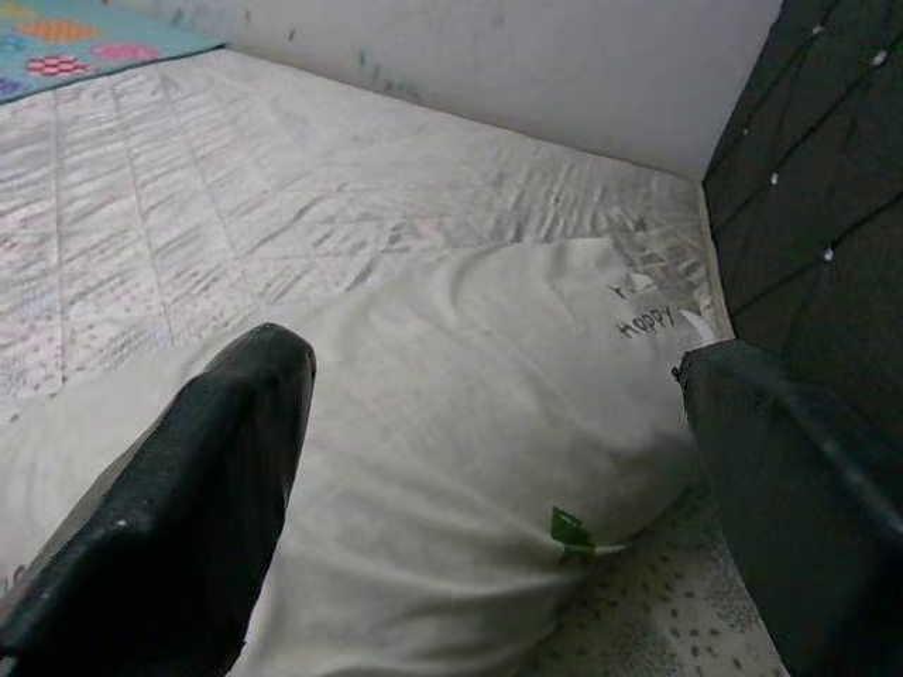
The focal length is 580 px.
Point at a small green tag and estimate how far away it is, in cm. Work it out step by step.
Location: (569, 529)
Edge pixels: (562, 511), (578, 556)
Size in pixels = sqrt((578 - 562)^2 + (556 - 511)^2) = 48 px
Real size: about 3.0 cm
Distance = focal length * real size / size in pixels = 580 * 3.0 / 48 = 36.2 cm
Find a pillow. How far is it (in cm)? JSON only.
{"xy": [500, 436], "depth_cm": 35.3}
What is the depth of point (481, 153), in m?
1.121
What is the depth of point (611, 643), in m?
0.417
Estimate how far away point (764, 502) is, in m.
0.078
